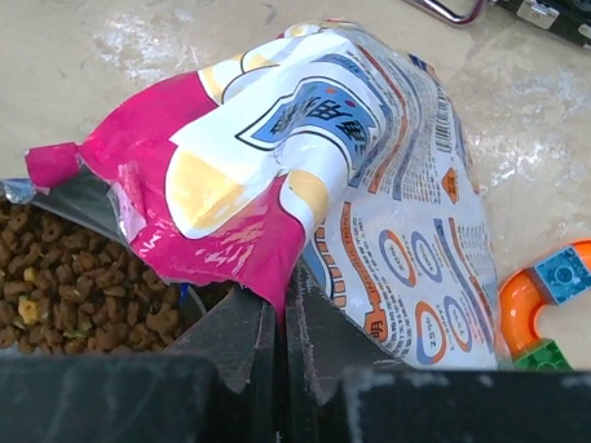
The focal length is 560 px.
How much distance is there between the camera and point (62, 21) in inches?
19.43

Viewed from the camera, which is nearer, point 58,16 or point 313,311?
point 313,311

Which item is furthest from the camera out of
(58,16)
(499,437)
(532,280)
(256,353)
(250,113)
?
(58,16)

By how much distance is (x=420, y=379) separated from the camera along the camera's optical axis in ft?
0.111

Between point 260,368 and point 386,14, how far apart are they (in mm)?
450

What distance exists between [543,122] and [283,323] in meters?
0.417

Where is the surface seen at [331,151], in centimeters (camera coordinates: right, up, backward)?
(0.9, 1.7, -13.8)

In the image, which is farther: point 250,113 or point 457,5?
point 457,5

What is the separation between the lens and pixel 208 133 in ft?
0.469

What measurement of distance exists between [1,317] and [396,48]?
1.238 ft

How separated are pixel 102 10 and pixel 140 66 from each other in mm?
67

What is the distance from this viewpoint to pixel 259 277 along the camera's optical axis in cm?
11.1

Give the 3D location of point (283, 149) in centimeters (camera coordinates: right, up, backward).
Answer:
(-0.3, 1.8, -13.9)

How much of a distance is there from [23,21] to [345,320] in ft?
1.684

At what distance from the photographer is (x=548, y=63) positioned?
1.505 feet

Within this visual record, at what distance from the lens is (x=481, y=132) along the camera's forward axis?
0.454 metres

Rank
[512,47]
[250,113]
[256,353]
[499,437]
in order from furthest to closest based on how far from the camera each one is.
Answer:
[512,47] > [250,113] > [256,353] > [499,437]

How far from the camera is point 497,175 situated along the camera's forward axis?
448mm

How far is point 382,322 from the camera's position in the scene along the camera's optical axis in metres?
0.157

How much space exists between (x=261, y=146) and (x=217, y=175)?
1.3 centimetres

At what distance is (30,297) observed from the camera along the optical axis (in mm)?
198

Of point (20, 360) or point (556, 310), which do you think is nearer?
point (20, 360)

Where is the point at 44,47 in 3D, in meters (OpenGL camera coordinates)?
(-0.225, 0.157, -0.491)
